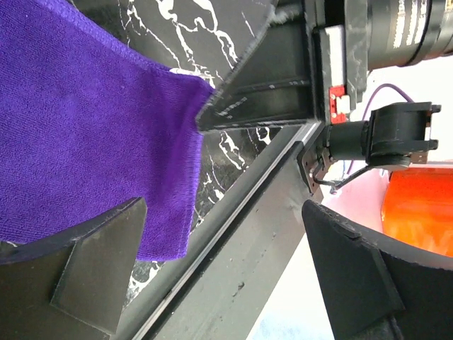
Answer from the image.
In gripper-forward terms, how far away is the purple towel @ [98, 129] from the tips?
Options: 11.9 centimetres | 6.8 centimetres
6.8 centimetres
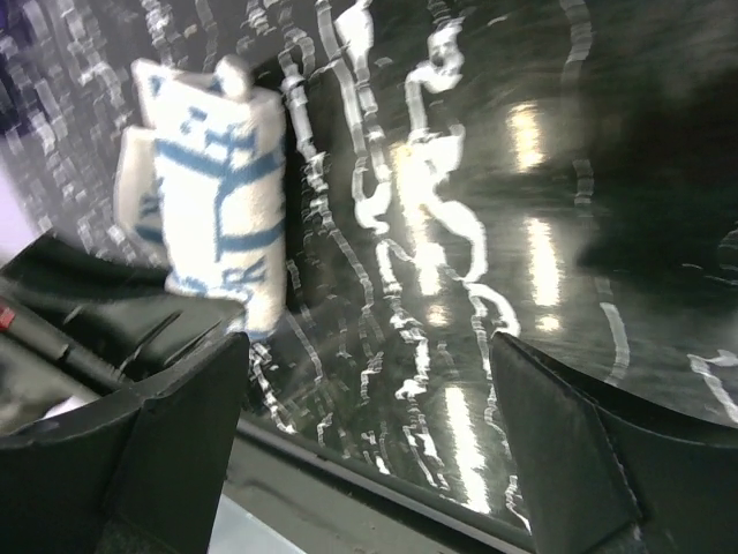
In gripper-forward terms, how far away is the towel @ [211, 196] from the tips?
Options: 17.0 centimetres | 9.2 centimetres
9.2 centimetres
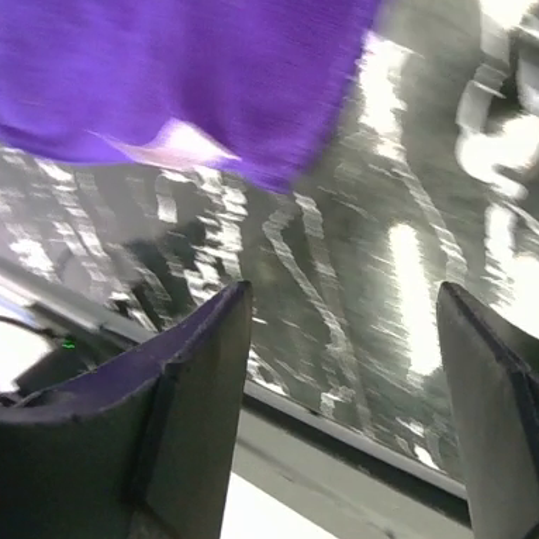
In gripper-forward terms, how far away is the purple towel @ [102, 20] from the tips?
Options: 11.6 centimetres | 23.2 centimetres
11.6 centimetres
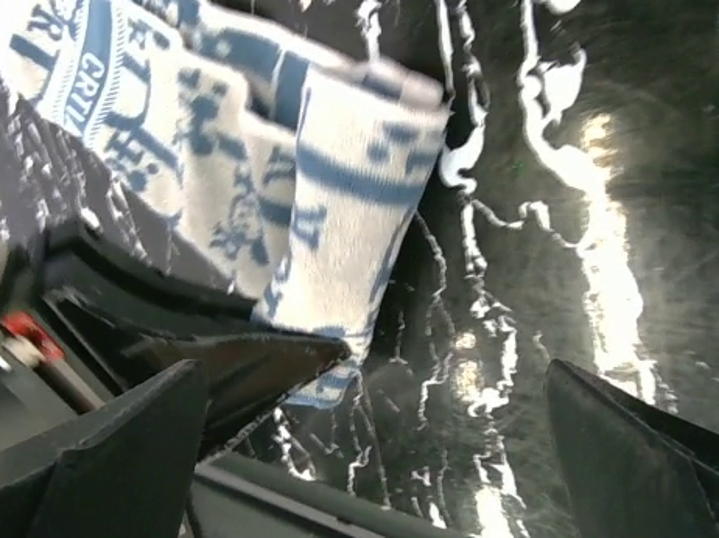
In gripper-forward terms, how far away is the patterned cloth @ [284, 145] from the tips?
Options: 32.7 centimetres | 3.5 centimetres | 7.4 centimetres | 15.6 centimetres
15.6 centimetres
